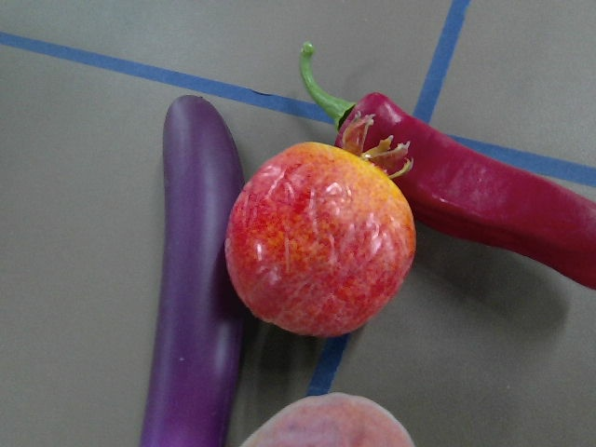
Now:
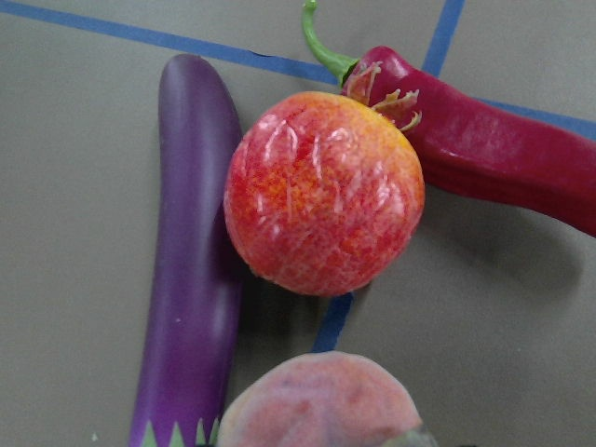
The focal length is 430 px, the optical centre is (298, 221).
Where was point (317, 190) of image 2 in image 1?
[313, 243]
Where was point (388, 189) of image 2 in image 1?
[380, 240]
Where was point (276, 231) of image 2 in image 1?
[274, 280]
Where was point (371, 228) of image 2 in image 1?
[364, 277]
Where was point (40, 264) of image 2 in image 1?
[48, 297]
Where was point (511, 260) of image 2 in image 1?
[501, 298]
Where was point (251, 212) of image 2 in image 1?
[251, 262]
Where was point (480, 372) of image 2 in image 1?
[471, 408]
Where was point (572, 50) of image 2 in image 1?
[558, 93]
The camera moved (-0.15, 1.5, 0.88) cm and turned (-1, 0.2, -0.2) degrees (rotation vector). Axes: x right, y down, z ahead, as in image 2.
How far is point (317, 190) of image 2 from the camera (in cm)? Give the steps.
In image 1: (313, 243)
Lens distortion: small
Without the rotation = (313, 243) rotated by (1, -0.2, 0.2) degrees = (311, 236)
Disparity in y = 236 - 190 = 46 px
Pixels from centre = 236 - 221 = 15 px
Depth = (focal length * move down - pixels from centre * move ahead) / disparity = (430 * 1.5 - 15 * 0.88) / 46 = (645 - 13.2) / 46 = 631.8 / 46 = 13.7 cm
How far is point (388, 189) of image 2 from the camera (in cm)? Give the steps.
In image 1: (380, 240)
Lens distortion: small
Without the rotation = (380, 240) rotated by (1, -0.2, 0.2) degrees = (378, 233)
Disparity in y = 233 - 189 = 44 px
Pixels from centre = 233 - 221 = 12 px
Depth = (focal length * move down - pixels from centre * move ahead) / disparity = (430 * 1.5 - 12 * 0.88) / 44 = (645 - 10.56) / 44 = 634.44 / 44 = 14.4 cm
